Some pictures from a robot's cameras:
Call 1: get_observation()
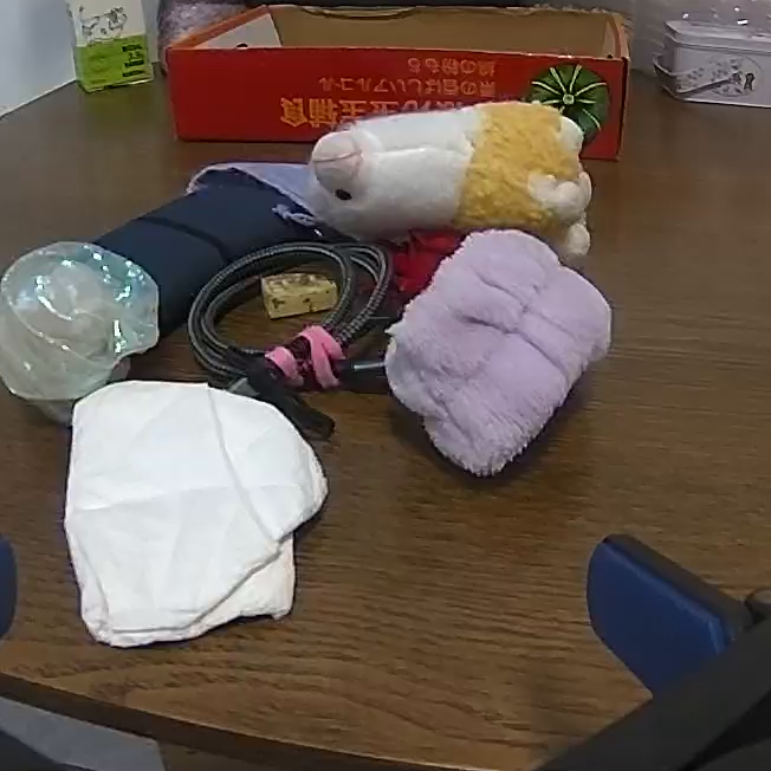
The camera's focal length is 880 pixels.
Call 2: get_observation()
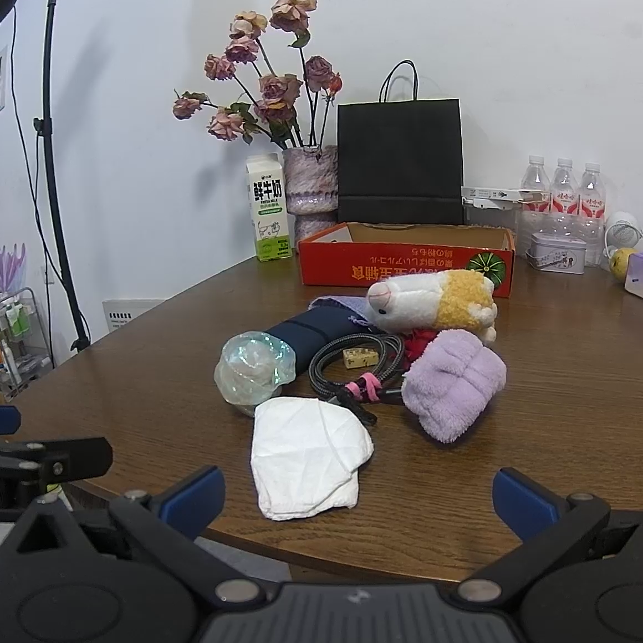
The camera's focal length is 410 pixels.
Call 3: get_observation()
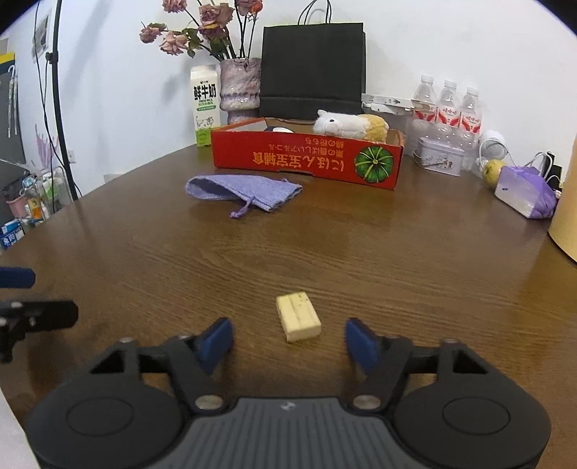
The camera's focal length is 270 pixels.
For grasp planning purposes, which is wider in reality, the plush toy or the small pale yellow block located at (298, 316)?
The plush toy.
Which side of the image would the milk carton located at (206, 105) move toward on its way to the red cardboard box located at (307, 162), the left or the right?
Right.
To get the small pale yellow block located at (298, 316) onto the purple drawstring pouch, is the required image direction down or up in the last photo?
Up.
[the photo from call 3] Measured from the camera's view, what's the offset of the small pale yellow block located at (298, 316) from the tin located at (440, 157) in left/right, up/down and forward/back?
12.8 in left, 10.2 in down and 12.8 in back.
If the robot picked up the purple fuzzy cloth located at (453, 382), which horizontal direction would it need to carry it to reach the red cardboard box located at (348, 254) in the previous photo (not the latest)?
Left.
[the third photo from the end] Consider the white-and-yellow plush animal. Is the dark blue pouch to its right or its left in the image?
Left.
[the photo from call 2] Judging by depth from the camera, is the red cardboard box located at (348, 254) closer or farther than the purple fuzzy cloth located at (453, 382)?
Farther.
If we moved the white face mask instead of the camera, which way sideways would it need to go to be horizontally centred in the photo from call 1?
Right.
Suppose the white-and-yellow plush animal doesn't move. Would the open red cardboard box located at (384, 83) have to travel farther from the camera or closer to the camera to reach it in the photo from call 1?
Closer.
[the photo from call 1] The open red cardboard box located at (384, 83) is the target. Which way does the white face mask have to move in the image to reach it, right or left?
Right.
